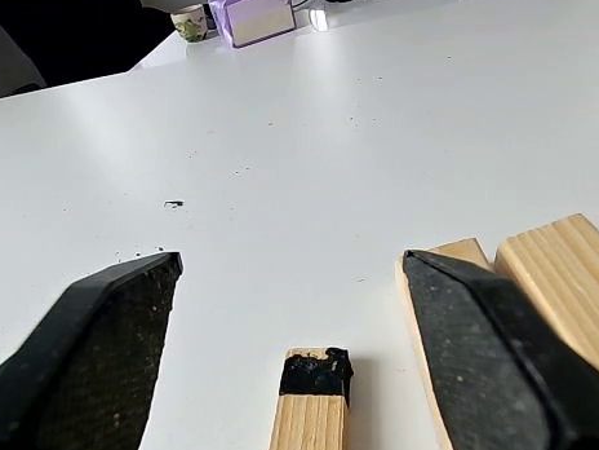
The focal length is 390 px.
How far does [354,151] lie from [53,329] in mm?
258

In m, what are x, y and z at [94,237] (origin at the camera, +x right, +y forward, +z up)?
(-0.144, 0.268, -0.009)

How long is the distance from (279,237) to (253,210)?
0.126 ft

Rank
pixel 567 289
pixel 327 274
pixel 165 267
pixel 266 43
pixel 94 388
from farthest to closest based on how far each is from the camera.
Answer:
1. pixel 266 43
2. pixel 327 274
3. pixel 567 289
4. pixel 165 267
5. pixel 94 388

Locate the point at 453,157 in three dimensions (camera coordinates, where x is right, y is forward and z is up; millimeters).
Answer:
(100, 262, 44)

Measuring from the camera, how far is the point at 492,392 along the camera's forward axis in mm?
62

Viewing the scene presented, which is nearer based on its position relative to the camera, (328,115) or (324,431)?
(324,431)

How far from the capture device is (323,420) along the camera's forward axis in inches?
4.97

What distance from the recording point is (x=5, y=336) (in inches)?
8.05

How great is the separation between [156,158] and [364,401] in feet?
0.959

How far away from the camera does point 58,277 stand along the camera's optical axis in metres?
0.239

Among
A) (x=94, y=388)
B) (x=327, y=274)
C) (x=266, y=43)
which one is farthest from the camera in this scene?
(x=266, y=43)

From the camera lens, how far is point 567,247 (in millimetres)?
149

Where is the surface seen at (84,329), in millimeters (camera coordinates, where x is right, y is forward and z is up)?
(-34, 59, -16)

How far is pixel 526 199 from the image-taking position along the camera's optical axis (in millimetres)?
217

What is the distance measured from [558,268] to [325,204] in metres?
0.133

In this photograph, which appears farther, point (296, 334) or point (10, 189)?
point (10, 189)

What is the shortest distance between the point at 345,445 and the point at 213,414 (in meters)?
0.054

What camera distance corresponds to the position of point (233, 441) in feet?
0.461

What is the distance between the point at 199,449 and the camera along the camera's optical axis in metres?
0.140

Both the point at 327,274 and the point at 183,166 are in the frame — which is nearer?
the point at 327,274

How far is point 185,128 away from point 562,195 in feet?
1.070

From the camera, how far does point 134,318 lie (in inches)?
2.89
